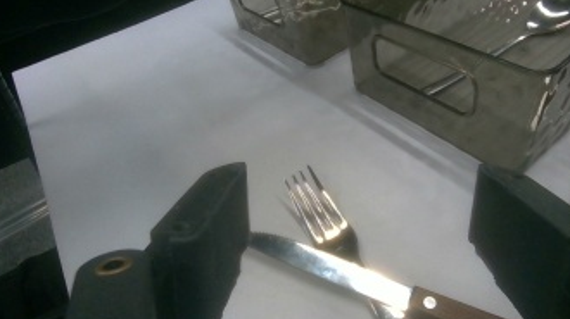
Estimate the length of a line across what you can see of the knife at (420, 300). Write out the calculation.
Physical size ≈ 1.3 cm
Endpoints: (415, 316), (425, 290)
Size in the image = √((425 - 415)² + (316 - 290)²) = 28 px
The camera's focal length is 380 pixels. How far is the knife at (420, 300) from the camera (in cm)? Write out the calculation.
Depth = focal length × physical size / size in the image = 380 × 1.3 / 28 = 17.6 cm
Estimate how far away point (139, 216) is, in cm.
25.7
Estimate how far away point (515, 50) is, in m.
0.317
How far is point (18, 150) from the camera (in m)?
1.255
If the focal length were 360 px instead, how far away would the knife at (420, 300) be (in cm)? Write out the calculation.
Depth = focal length × physical size / size in the image = 360 × 1.3 / 28 = 16.7 cm
